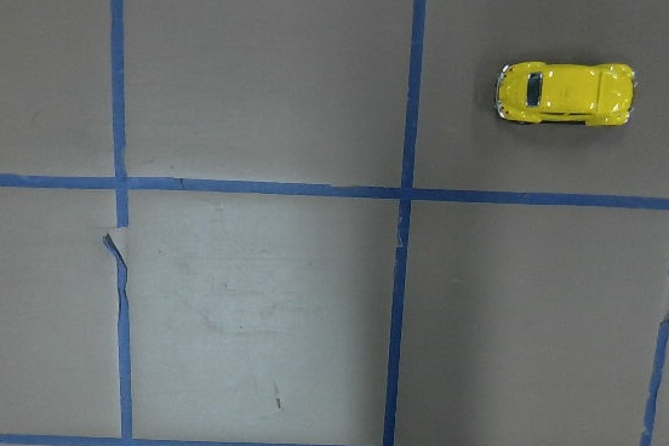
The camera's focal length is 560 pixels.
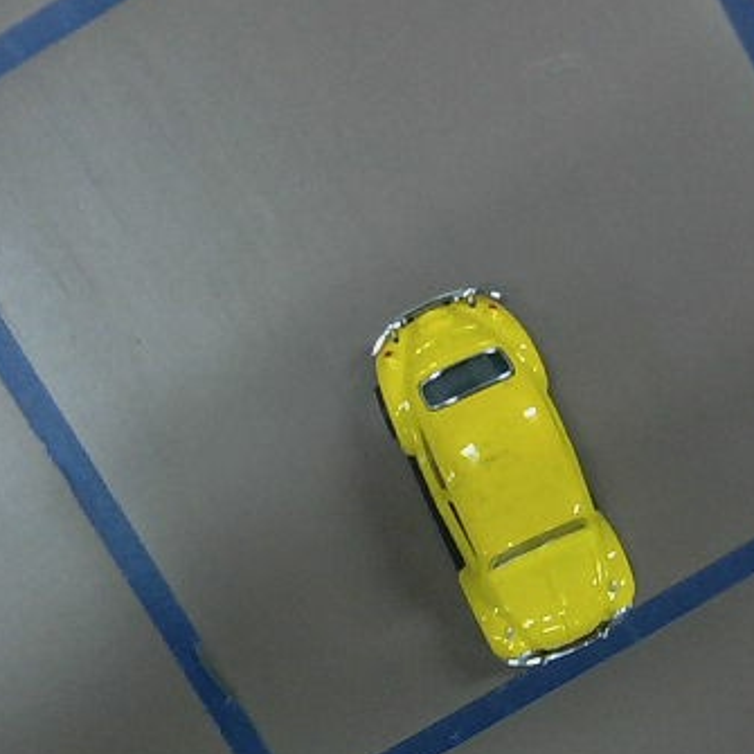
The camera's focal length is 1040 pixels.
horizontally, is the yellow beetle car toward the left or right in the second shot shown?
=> Right.
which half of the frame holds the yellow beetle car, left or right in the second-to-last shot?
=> Right.
